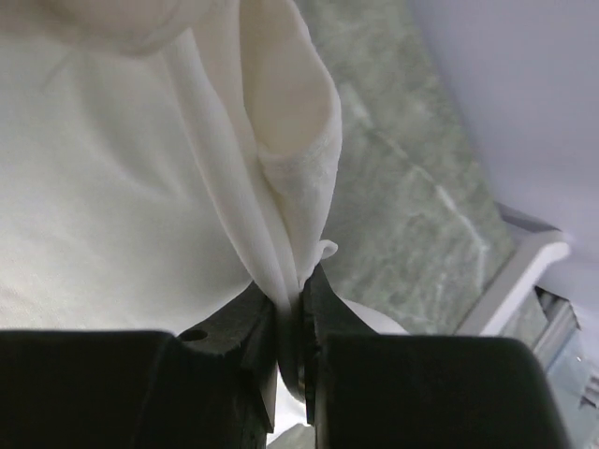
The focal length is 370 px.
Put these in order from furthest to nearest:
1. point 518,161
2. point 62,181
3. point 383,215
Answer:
point 518,161, point 383,215, point 62,181

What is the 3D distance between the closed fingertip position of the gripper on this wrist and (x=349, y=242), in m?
0.09

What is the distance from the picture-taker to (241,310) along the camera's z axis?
0.09m

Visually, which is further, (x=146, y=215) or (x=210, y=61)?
(x=146, y=215)

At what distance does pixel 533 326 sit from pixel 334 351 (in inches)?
19.47

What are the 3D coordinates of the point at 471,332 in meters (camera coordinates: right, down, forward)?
(0.148, 0.099, 0.330)

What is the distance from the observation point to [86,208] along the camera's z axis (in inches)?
6.00

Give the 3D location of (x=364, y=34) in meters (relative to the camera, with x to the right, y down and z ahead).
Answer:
(0.031, -0.102, 0.198)

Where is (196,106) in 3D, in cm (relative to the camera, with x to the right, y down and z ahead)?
(-3.8, -4.0, 12.7)

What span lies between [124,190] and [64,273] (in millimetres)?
45

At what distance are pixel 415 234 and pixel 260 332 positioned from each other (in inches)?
8.27

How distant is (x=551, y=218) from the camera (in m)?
0.33

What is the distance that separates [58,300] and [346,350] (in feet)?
0.56

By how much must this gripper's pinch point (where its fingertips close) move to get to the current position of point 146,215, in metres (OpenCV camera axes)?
(-0.066, -0.022, 0.014)

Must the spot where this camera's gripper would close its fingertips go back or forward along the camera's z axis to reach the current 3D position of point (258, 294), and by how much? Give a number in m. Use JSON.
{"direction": "back", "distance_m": 0.045}

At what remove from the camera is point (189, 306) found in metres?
0.19

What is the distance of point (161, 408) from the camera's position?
32mm

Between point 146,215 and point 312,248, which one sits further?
point 146,215

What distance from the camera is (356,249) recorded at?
241 mm

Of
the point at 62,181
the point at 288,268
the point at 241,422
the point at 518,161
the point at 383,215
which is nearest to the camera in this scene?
the point at 241,422

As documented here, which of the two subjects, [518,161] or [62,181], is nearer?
[62,181]

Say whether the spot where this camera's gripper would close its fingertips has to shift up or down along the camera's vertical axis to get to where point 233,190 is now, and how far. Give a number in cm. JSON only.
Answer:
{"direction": "up", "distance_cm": 2.9}

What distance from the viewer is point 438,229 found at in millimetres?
281

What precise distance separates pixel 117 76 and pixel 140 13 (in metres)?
0.03

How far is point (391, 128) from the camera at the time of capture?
0.23 meters

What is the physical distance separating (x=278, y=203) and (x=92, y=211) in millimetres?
87

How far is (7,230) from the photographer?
0.465 ft
